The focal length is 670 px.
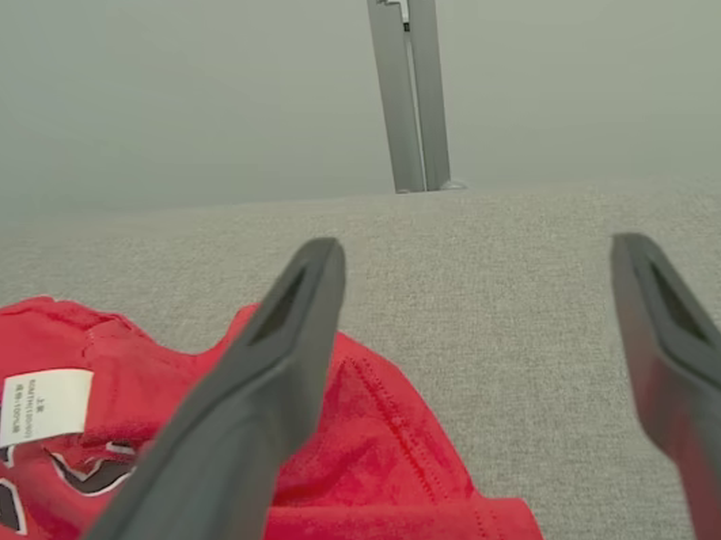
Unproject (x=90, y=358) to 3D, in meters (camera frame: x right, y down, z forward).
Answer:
(-0.108, 0.035, 0.290)

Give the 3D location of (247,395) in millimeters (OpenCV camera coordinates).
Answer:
(-13, 15, 83)

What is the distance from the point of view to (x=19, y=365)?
1.162 feet

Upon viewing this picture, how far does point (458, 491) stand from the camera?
0.843ft

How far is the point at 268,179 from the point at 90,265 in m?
0.36

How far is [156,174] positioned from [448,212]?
480 mm

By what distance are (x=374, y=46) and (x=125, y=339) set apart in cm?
49.4

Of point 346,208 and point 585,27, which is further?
point 585,27

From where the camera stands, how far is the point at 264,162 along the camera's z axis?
0.80 m

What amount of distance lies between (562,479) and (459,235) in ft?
0.66

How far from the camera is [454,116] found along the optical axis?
0.73 m

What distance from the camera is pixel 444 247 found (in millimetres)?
422

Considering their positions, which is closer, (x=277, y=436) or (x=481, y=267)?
(x=277, y=436)

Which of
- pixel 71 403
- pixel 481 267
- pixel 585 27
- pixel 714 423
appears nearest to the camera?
pixel 714 423

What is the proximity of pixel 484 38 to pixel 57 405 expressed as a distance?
564 millimetres

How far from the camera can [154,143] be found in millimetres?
807

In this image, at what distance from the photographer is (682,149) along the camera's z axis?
0.71 m

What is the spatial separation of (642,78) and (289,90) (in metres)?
0.39

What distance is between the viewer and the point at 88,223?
1.770 feet

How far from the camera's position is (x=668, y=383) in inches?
3.24

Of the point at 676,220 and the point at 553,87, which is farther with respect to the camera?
the point at 553,87

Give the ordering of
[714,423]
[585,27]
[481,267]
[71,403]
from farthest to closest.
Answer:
[585,27] → [481,267] → [71,403] → [714,423]

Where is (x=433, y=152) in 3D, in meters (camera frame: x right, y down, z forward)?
(0.085, -0.136, 0.764)
